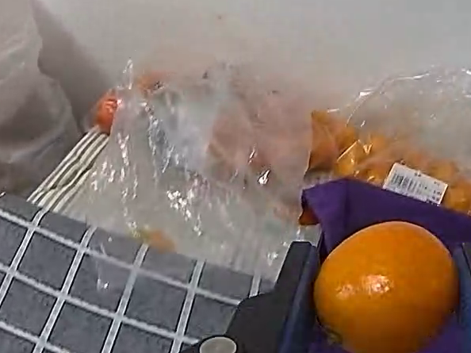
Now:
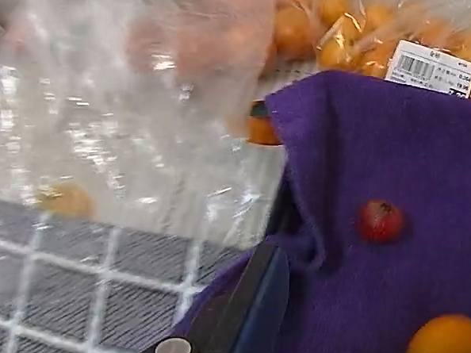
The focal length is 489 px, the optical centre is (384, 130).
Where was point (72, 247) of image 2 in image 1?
[168, 269]
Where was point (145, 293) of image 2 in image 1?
[220, 305]
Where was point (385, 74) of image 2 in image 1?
[383, 185]
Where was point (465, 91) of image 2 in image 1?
[437, 201]
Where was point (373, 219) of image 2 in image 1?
hidden
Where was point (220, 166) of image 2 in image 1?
[276, 230]
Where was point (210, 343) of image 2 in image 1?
on the gripper
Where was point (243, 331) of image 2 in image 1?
on the gripper
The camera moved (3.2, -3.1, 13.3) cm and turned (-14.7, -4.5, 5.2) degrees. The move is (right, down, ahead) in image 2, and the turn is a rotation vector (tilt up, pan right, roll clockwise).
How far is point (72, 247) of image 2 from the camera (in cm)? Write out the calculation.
In image 1: (168, 269)
Lens distortion: too large to triangulate
Depth by eye ≈ 19.8 cm
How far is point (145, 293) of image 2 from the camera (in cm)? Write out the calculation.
In image 1: (220, 305)
Lens distortion: too large to triangulate
Depth by eye ≈ 19.8 cm
